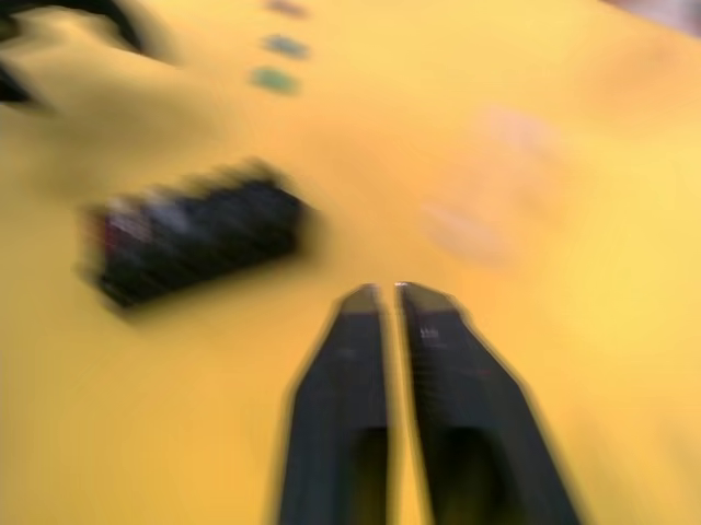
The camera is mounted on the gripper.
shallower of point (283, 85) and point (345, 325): Point (345, 325)
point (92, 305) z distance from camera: 8 inches
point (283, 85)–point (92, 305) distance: 7 inches
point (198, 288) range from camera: 8 inches
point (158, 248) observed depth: 7 inches
